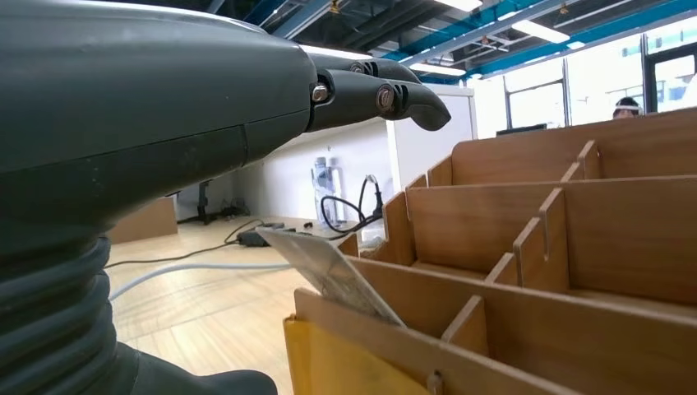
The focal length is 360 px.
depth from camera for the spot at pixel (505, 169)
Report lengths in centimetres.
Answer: 23.9 cm, roughly.
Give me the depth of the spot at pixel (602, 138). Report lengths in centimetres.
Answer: Maybe 19.4 cm.
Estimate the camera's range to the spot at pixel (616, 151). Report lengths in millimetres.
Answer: Roughly 190 mm.
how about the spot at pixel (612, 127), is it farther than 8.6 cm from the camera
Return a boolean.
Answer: True
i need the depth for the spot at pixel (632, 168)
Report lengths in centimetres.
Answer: Roughly 18.6 cm.
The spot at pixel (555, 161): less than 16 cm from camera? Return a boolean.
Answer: False
